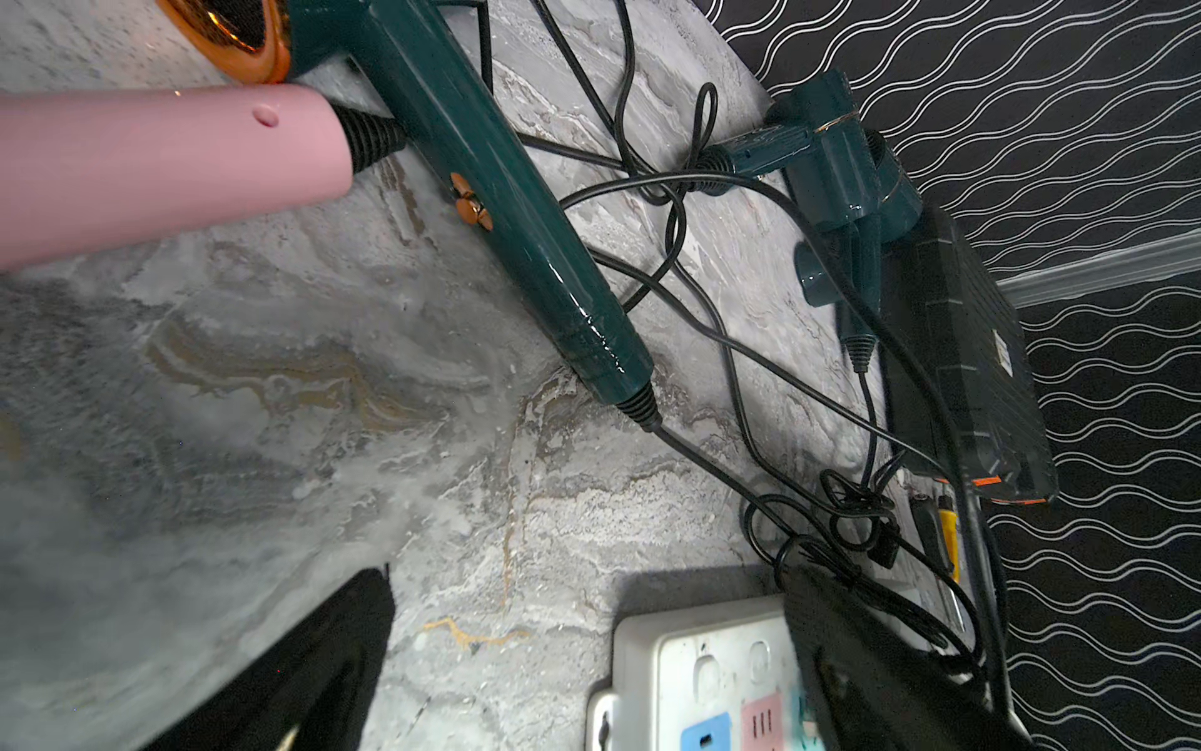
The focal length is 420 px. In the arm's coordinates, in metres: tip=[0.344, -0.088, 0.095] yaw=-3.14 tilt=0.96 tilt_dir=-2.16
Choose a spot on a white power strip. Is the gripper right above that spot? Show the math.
White power strip: pixel (707, 689)
Where the gripper would land: (454, 550)
Gap right in the picture ≈ 0.103 m
Gap up in the picture ≈ -0.057 m
Picture right, in the arm's axes = (cos(yaw), sin(yaw)) = (cos(-3.14), sin(-3.14)) = (-1.000, -0.002)
Picture up, in the arm's axes = (-sin(yaw), cos(yaw)) = (0.002, -1.000)
Move = gap right × picture right + gap up × picture up = 0.103 × (-1.000, -0.002) + (-0.057) × (0.002, -1.000) = (-0.103, 0.057) m
New position = tip + move = (0.344, -0.088) + (-0.103, 0.057) = (0.241, -0.031) m
Distance to move = √((-0.103)² + 0.057²) = 0.118 m
Lined up (within 0.02 m)? 0.118 ≥ 0.02, so no
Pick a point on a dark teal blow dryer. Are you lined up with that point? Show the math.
Dark teal blow dryer: pixel (264, 40)
Where the gripper would land: (454, 550)
Gap right in the picture ≈ -0.083 m
Gap up in the picture ≈ 0.141 m
Picture right, in the arm's axes = (cos(yaw), sin(yaw)) = (cos(-3.14), sin(-3.14)) = (-1.000, -0.002)
Picture up, in the arm's axes = (-sin(yaw), cos(yaw)) = (0.002, -1.000)
Move = gap right × picture right + gap up × picture up = -0.083 × (-1.000, -0.002) + 0.141 × (0.002, -1.000) = (0.083, -0.141) m
New position = tip + move = (0.344, -0.088) + (0.083, -0.141) = (0.427, -0.229) m
Distance to move = √(0.083² + (-0.141)²) = 0.164 m
Lined up (within 0.02 m)? 0.164 ≥ 0.02, so no
